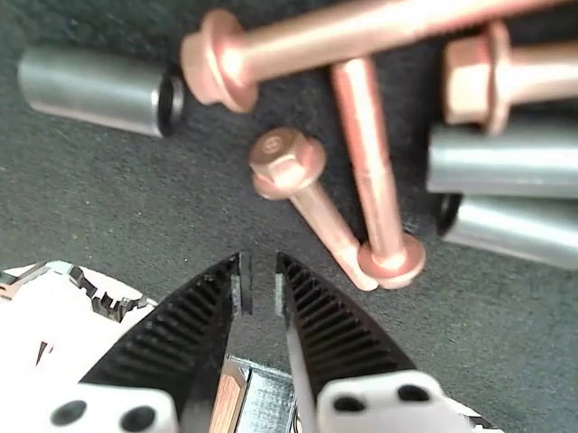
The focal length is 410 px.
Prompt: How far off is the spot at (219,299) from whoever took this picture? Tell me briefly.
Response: Its depth is about 4.4 in.

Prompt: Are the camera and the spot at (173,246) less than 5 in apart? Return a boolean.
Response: False

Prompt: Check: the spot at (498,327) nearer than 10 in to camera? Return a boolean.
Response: True

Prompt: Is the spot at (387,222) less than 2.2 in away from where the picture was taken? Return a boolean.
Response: False

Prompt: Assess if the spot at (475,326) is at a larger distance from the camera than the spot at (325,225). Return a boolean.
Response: True

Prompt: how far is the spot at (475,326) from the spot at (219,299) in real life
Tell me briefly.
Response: ~3.9 in

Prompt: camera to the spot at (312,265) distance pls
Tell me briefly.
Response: 6.2 in.

